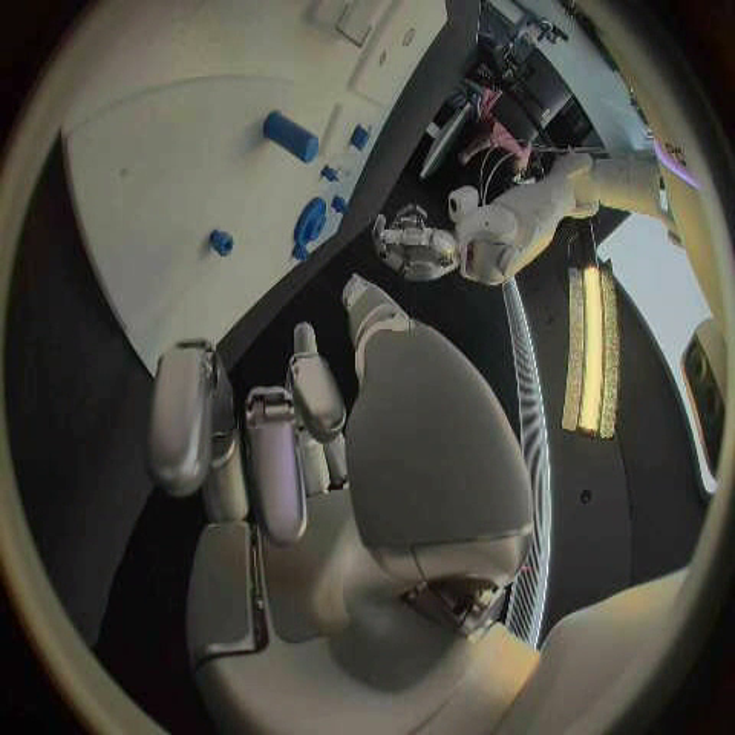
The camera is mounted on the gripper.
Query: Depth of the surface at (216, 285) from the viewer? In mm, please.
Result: 154 mm
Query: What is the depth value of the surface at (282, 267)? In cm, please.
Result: 28.2 cm
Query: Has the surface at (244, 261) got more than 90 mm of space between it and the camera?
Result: yes
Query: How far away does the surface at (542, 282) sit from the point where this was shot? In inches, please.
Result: 63.8 in
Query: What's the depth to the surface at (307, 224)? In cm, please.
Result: 24.7 cm
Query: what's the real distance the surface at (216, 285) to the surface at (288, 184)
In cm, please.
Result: 10.5 cm
